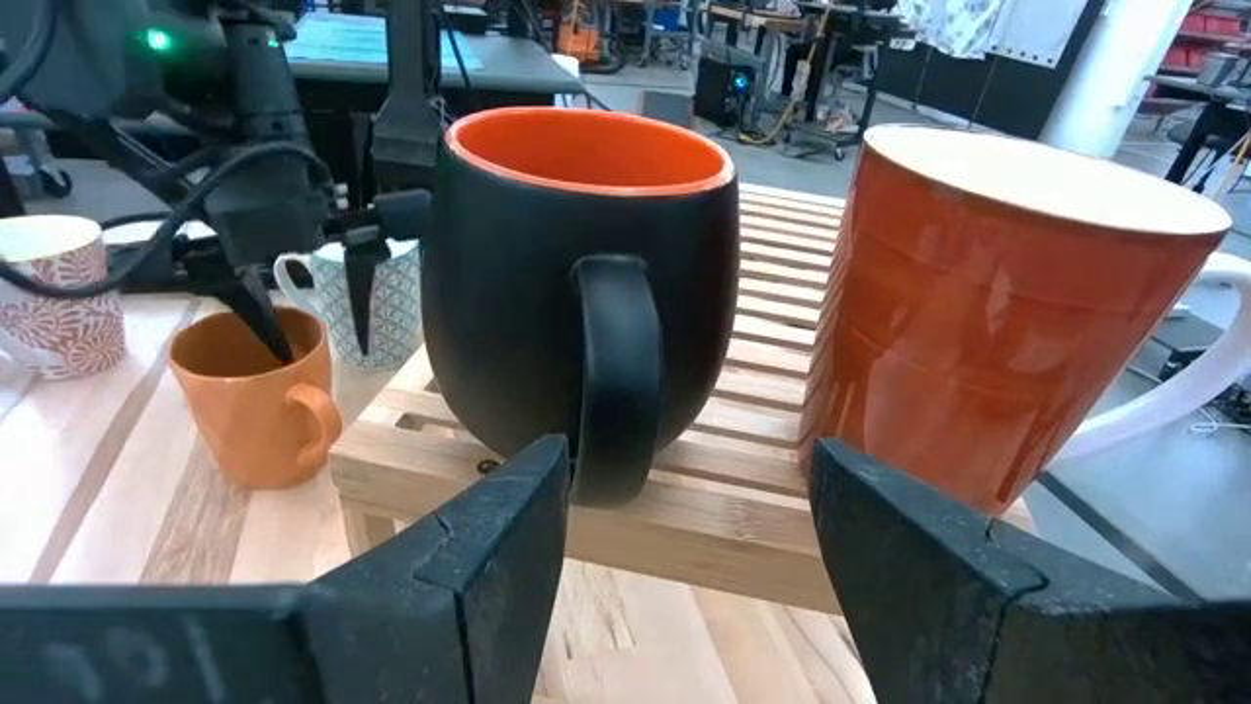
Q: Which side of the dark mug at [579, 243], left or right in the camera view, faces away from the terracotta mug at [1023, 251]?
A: Left.
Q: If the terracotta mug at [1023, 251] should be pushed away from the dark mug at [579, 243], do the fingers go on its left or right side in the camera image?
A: Left.
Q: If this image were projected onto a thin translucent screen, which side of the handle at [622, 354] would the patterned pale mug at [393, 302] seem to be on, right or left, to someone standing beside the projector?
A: Left.
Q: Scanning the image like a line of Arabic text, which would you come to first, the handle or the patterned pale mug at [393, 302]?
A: The handle.
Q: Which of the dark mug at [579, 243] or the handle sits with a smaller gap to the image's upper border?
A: The dark mug.
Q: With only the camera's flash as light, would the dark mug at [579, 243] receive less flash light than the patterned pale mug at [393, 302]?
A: No.
